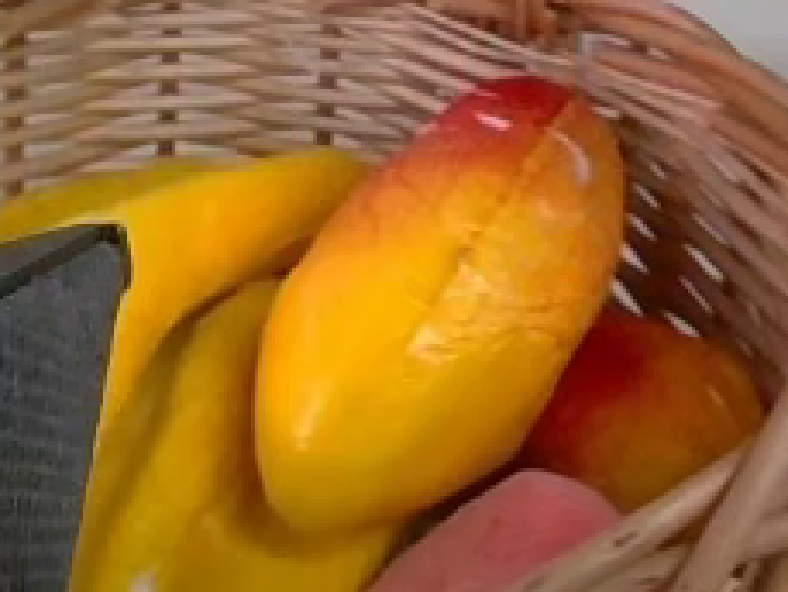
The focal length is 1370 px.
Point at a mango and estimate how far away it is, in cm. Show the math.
Position in the image: (438, 301)
Endpoints: (315, 242), (557, 381)
Apparent size = √((557 - 315)² + (381 - 242)²) = 279 px
Physical size ≈ 4.5 cm
Distance from the camera = focal length · physical size / apparent size = 1370 · 4.5 / 279 = 22.1 cm
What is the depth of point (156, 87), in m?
0.294
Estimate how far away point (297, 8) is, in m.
0.290
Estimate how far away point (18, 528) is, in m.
0.081
